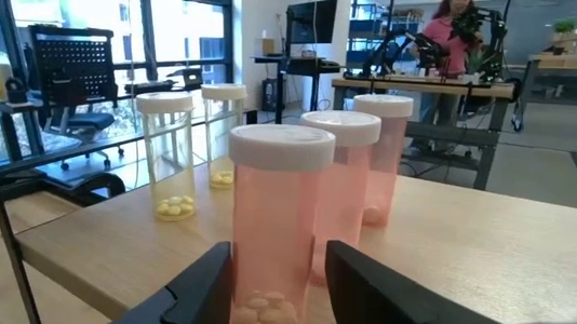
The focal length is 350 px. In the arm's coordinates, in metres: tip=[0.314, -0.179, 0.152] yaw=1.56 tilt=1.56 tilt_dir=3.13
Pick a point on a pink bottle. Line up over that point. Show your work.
Pink bottle: at (274, 254)
Spot straight below the gripper: (283, 318)
Offset right in the image ~ -0.004 m
Offset up in the image ~ -0.018 m (measured in the arm's xy plane; from this camera angle, the point appears above the landing spot)
Image right, in the arm's axes = (cos(yaw), sin(yaw)) = (cos(1.56), sin(1.56)) = (0.011, 1.000)
Image up, in the arm's axes = (-sin(yaw), cos(yaw)) = (-1.000, 0.011)
Move = offset right * image right + offset up * image up = -0.004 * (0.011, 1.000) + (-0.018) * (-1.000, 0.011) = (0.018, -0.004) m
New position = tip + move = (0.314, -0.179) + (0.018, -0.004) = (0.332, -0.183) m
Length of the move = sqrt(0.018**2 + (-0.004)**2) = 0.018 m
Lined up already (within 0.02 m)? 0.018 < 0.02, so yes
